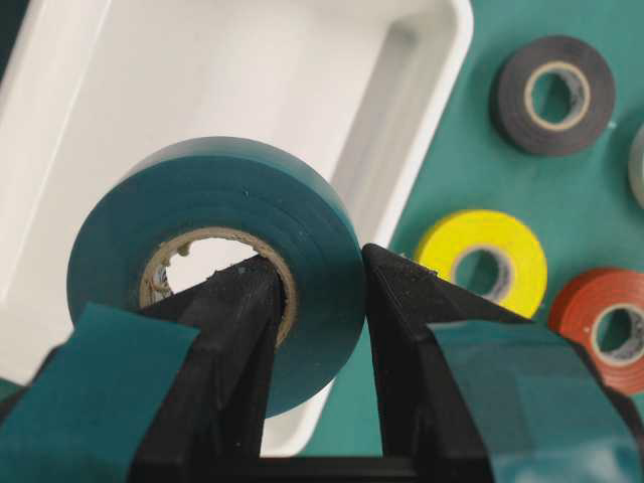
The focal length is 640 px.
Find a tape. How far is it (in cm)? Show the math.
Position in the image: (466, 231)
Opposite edges: (433, 227), (546, 280)
Apparent size = √((546 − 433)² + (280 − 227)²) = 125 px
True size ≈ 7.4 cm
Depth = focal length × true size ÷ apparent size = 640 × 7.4 ÷ 125 = 37.9 cm
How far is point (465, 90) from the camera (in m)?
0.38
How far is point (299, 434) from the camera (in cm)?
36.6
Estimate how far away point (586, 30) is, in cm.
38.3
